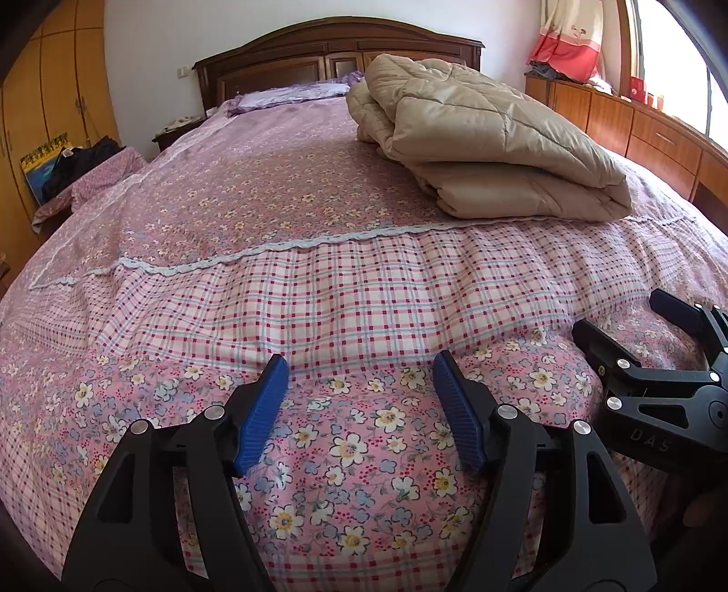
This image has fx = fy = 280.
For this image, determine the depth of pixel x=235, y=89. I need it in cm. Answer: about 137.1 centimeters
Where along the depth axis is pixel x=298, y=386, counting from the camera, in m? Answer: about 0.112 meters
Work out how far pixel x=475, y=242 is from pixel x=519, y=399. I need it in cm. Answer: about 10.2 centimeters
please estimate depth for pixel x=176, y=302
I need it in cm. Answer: about 13.2 centimeters
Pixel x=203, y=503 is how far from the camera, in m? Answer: about 0.041 meters
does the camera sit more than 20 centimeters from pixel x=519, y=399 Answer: no
